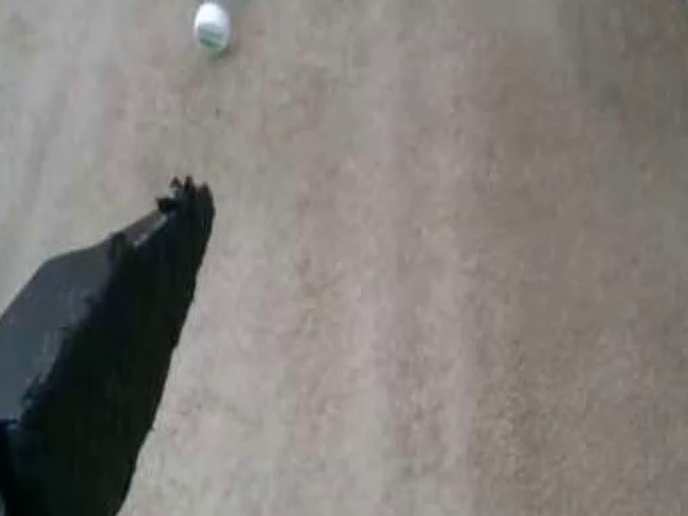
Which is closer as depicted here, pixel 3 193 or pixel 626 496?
pixel 626 496

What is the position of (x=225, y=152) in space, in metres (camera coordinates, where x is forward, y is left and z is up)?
(0.575, 0.099, 0.069)

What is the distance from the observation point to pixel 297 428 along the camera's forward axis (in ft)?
1.441

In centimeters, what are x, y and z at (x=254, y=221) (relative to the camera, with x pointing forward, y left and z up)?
(53.0, 6.9, 2.2)

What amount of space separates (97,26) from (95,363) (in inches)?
27.48

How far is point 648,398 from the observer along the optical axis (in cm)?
37.9

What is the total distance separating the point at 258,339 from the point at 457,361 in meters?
0.145

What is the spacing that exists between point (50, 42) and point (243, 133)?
278 millimetres

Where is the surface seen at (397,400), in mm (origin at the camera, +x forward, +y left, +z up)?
(427, -36, -69)

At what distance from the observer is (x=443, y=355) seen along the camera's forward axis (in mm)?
432

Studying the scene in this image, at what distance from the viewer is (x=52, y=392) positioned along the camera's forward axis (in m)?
0.077

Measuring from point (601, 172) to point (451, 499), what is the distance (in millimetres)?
210

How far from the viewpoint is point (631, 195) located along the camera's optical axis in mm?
442

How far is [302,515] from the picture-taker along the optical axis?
1.353 feet

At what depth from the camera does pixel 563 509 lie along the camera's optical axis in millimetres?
366

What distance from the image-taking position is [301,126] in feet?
1.848

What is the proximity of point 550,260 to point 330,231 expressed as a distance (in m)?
0.166

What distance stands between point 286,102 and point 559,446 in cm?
32.8

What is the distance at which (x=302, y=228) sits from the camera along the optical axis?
513 millimetres

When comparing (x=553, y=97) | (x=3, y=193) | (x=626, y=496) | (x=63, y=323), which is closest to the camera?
(x=63, y=323)

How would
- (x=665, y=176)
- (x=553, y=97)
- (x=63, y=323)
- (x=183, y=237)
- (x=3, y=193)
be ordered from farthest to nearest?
(x=3, y=193) → (x=553, y=97) → (x=665, y=176) → (x=183, y=237) → (x=63, y=323)

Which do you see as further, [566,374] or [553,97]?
[553,97]
